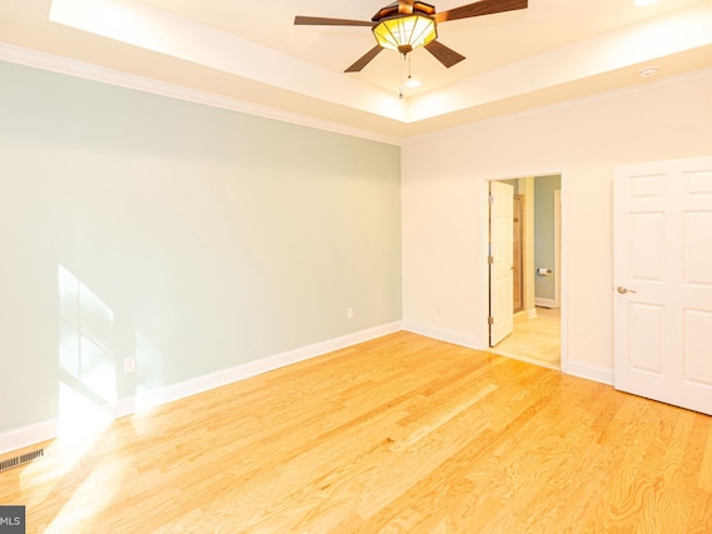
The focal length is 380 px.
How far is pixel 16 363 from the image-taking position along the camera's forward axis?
258 cm

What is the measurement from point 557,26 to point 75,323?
4.30 meters

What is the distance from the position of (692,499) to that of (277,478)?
7.66 ft

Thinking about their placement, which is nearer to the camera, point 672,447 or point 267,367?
point 672,447

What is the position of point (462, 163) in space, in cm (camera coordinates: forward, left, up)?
(473, -128, 127)

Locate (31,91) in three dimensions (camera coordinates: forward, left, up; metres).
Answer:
(2.58, 2.27, 1.23)

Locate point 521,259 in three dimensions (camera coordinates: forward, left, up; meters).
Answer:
(6.59, -2.77, 0.13)

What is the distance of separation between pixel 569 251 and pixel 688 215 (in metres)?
0.96

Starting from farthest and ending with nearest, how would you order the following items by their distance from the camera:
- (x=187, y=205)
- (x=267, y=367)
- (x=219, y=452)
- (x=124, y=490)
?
(x=267, y=367) > (x=187, y=205) > (x=219, y=452) > (x=124, y=490)

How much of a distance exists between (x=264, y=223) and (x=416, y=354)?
90.5 inches

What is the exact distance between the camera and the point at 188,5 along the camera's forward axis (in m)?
2.58

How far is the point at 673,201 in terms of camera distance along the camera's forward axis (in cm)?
322

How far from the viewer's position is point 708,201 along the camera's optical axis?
3.08 meters

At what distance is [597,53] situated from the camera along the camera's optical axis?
125 inches

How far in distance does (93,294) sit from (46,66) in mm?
1661

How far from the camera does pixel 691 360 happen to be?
3.22 m

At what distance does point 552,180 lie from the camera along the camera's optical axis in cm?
723

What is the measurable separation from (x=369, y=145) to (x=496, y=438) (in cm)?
364

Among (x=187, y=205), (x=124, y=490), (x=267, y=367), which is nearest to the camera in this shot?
(x=124, y=490)

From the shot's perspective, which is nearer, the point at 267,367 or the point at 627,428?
the point at 627,428

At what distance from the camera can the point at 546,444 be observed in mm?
2722

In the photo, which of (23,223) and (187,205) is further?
(187,205)

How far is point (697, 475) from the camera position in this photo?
7.84 ft
